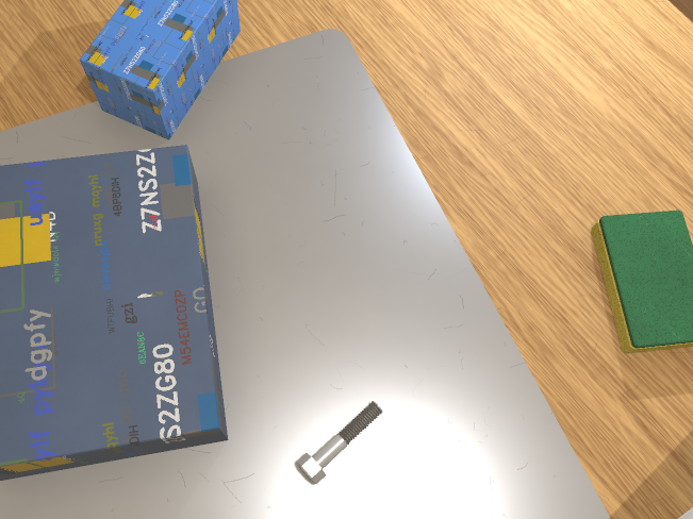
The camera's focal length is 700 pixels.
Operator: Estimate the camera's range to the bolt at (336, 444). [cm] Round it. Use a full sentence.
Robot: The bolt at (336, 444) appears at a camera distance of 50 centimetres.
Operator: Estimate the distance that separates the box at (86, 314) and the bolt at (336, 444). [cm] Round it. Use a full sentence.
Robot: Taking depth into account, the box at (86, 314) and the bolt at (336, 444) are 20 centimetres apart.
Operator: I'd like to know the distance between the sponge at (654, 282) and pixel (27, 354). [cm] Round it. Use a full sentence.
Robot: The vector from the sponge at (654, 282) to pixel (27, 354) has a length of 47 centimetres.
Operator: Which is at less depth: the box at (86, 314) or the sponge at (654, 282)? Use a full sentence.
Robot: Between the box at (86, 314) and the sponge at (654, 282), the one more in the foreground is the box.
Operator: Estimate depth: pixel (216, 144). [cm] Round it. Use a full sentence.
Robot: In this image, the depth of pixel (216, 144) is roughly 60 centimetres.
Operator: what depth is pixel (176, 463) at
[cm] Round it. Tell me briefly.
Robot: In camera coordinates, pixel (176, 463) has a depth of 51 centimetres.
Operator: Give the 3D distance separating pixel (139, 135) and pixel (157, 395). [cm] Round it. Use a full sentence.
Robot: Pixel (157, 395) lies at a distance from pixel (139, 135) of about 24 centimetres.
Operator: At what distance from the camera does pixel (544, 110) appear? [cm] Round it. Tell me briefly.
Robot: Measured from the camera, pixel (544, 110) is 64 centimetres away.
